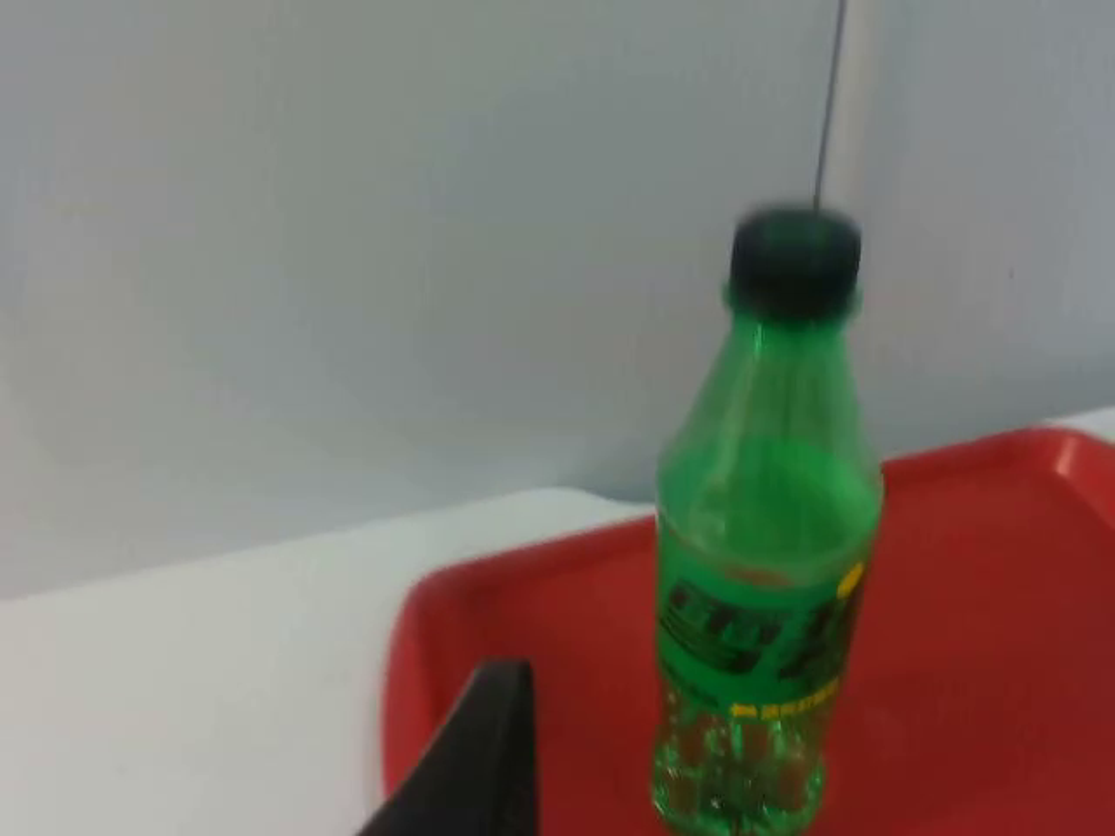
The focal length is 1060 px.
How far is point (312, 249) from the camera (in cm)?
42.2
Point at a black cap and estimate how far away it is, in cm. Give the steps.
Location: (795, 253)
Endpoints: (732, 265), (858, 265)
Span in pixels = 858 - 732 = 126 px
Physical span ≈ 2.8 cm
Distance from the camera = focal length × physical span / span in pixels = 1060 × 2.8 / 126 = 23.6 cm
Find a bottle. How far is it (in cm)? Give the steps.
Location: (769, 474)
Endpoints: (658, 520), (876, 523)
Span in pixels = √((876 - 658)² + (523 - 520)²) = 218 px
Physical span ≈ 5.8 cm
Distance from the camera = focal length × physical span / span in pixels = 1060 × 5.8 / 218 = 28.2 cm
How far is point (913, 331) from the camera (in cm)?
54.5
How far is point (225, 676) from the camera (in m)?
0.464
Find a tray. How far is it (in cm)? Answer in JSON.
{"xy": [973, 723], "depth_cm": 43.4}
